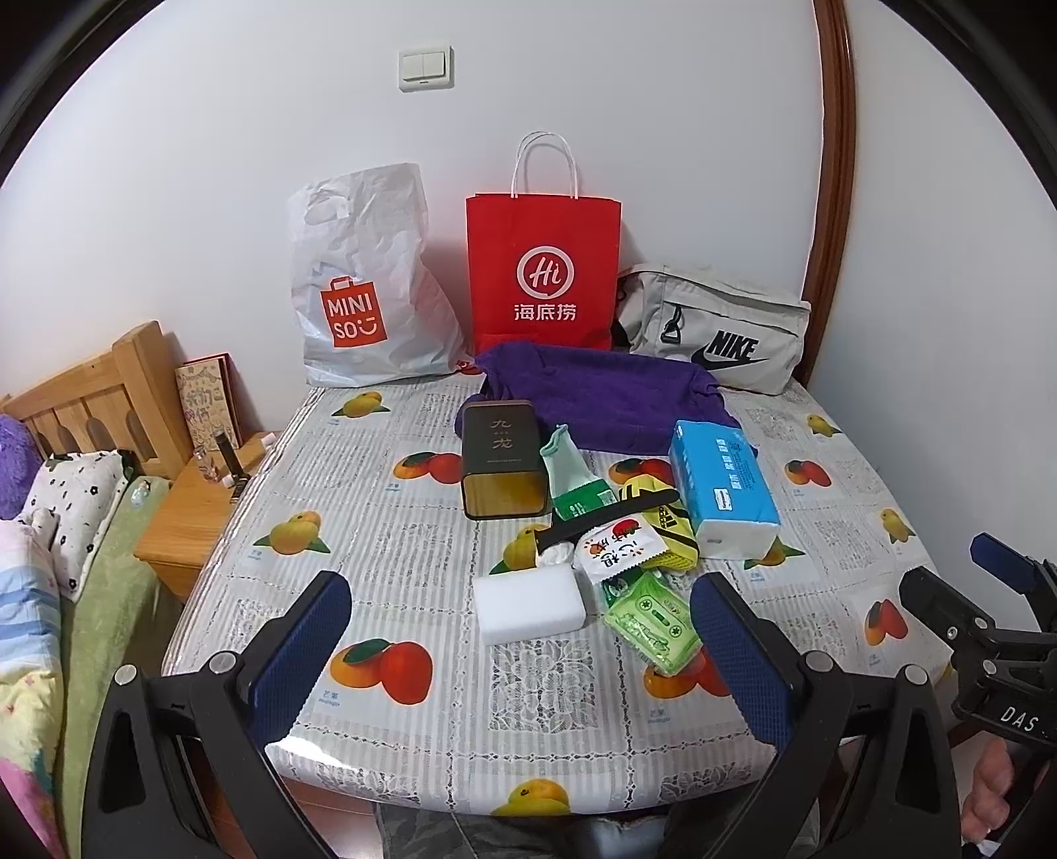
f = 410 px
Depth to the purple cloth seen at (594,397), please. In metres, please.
The camera is 0.574m from the purple cloth seen at (594,397).
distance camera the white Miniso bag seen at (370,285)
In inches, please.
The depth is 18.5in.
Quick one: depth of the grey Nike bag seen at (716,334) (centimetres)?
Close to 57.4cm.
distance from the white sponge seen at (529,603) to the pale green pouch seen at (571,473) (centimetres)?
The distance is about 15.1cm.
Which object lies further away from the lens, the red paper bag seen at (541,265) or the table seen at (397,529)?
the red paper bag
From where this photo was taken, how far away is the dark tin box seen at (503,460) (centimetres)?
Its depth is about 37.5cm.
